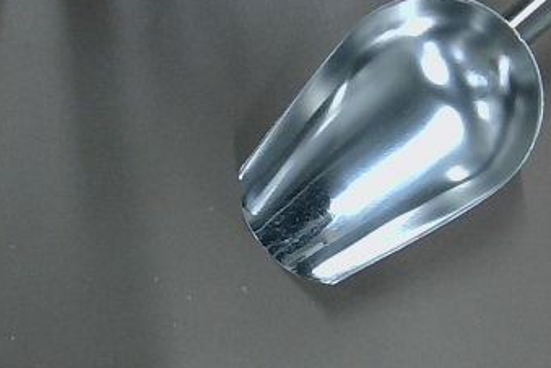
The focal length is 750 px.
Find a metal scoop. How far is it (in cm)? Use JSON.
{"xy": [416, 121], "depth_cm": 34.3}
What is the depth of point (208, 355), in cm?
36.1
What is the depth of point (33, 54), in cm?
37.3
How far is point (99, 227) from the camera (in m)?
0.366
